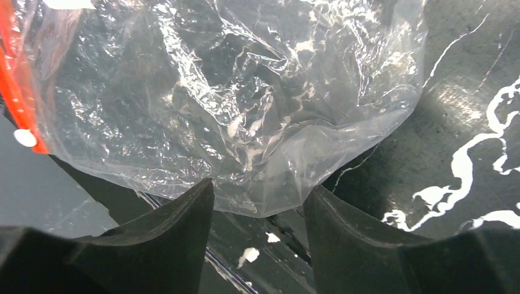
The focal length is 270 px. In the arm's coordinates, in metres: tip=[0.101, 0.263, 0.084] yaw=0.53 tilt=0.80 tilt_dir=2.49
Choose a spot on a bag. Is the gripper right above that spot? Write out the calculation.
Bag: at (233, 98)
Where the gripper would land: (284, 163)
Error right in the picture ~ -0.045 m
Error up in the picture ~ 0.050 m
Picture right, in the arm's axes = (cos(yaw), sin(yaw)) = (cos(0.53), sin(0.53)) = (0.863, 0.506)
Picture up, in the arm's axes = (-sin(yaw), cos(yaw)) = (-0.506, 0.863)
Move = error right * picture right + error up * picture up = -0.045 * (0.863, 0.506) + 0.050 * (-0.506, 0.863) = (-0.064, 0.020) m
Target = tip + move = (0.101, 0.263) + (-0.064, 0.020) = (0.037, 0.283) m
Length of the move = sqrt((-0.064)**2 + 0.020**2) = 0.067 m
Lined up (within 0.02 m)? 0.067 >= 0.02, so no
